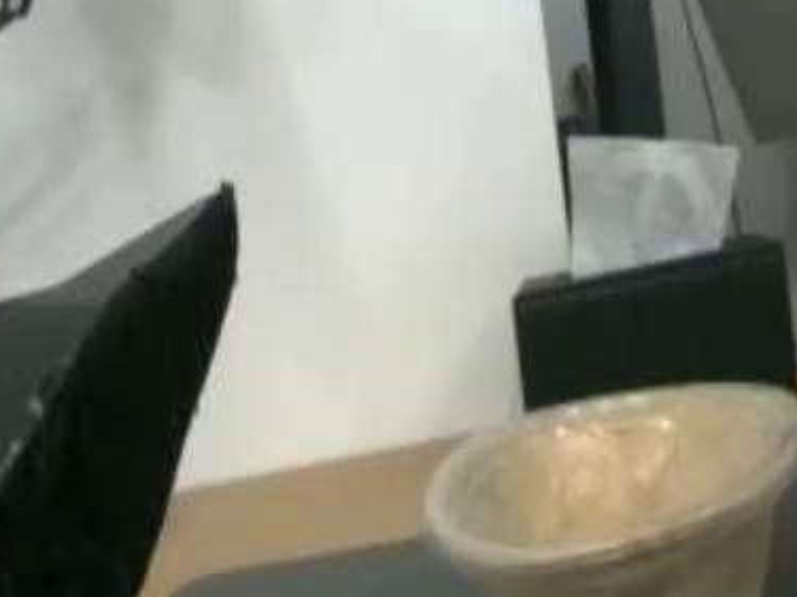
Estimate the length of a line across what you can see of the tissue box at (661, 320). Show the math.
Physical size: about 19.4 cm
Endpoints: (517, 331), (789, 312)
Apparent size = sqrt((789 - 517)^2 + (331 - 312)^2) = 273 px
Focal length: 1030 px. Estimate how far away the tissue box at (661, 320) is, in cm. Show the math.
Depth = focal length * physical size / apparent size = 1030 * 19.4 / 273 = 73.2 cm
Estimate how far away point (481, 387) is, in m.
0.915
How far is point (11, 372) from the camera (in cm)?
9.3
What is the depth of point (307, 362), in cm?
92.0
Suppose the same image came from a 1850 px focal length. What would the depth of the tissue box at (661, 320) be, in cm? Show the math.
Depth = focal length * physical size / apparent size = 1850 * 19.4 / 273 = 131.5 cm
